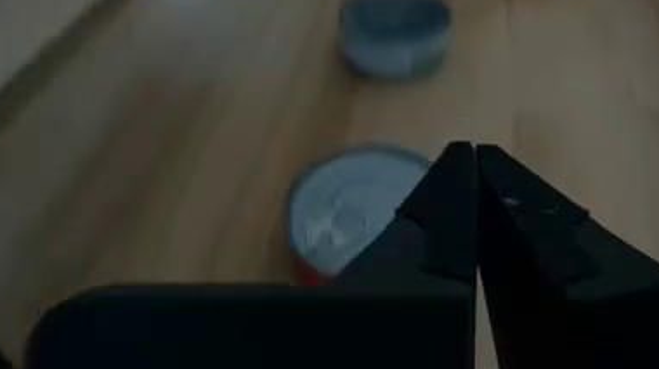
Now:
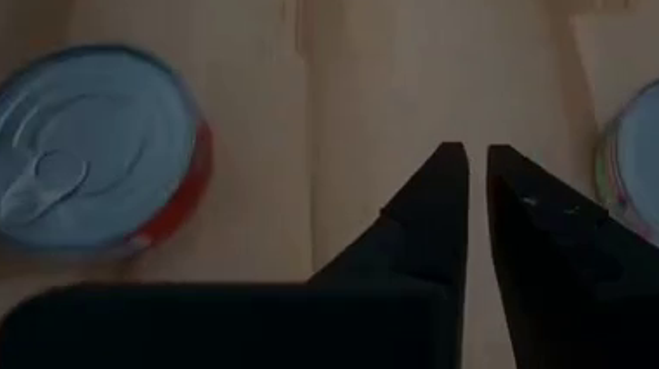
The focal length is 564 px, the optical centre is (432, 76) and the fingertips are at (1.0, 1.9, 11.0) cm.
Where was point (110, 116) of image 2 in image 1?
[384, 195]
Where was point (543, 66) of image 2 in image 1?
out of view
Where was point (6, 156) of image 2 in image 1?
[312, 207]
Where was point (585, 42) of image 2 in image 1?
out of view
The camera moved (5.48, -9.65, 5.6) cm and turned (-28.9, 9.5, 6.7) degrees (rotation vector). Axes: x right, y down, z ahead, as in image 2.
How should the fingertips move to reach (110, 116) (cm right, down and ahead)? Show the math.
Same point in image 1: (384, 195)
Lens distortion: small
Corrected for the turn = (384, 195) rotated by (28.9, -9.5, -6.7) degrees = (281, -86)
Parallax in y = -86 - 116 = -202 px
Pixels from centre = -86 - 76 = -162 px
Depth = (focal length × move down - pixels from centre × move ahead) / parallax = (564 × (-9.65) - (-162) × 5.6) / (-202) = (-5442.6 - (-907.2)) / (-202) = -4535.4 / (-202) = 22.5 cm
Right of the camera = (x - centre x) × depth / focal length = (110 - 432) × 22.5 / 564 = -12.8 cm
Down from the camera = (y - centre y) × depth / focal length = (116 - 76) × 22.5 / 564 = 1.6 cm
Offset = (right, down, depth) - fingertips = (-12.8, 1.6, 22.5) - (1.0, 1.9, 11.0) = (-13.8, -0.3, 11.5) cm
Would the fingertips close on that exact spot? no
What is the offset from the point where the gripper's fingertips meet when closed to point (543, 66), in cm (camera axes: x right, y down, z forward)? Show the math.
Same point in image 1: out of view, so can't triangulate
Depth by eye ≈ 28.4 cm
Right of the camera = (x - centre x) × depth / focal length = (543 - 432) × 28.4 / 564 = 5.6 cm
Down from the camera = (y - centre y) × depth / focal length = (66 - 76) × 28.4 / 564 = -0.5 cm
Offset = (right, down, depth) - fingertips = (5.6, -0.5, 28.4) - (1.0, 1.9, 11.0) = (4.6, -2.4, 17.4) cm
Would the fingertips close on that exact spot? no
